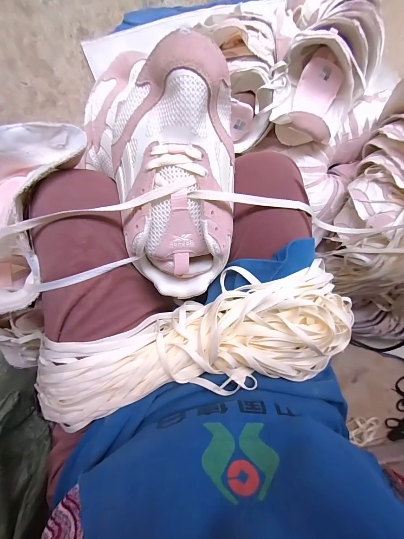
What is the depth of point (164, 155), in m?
0.231
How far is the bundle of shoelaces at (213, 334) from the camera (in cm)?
30.3
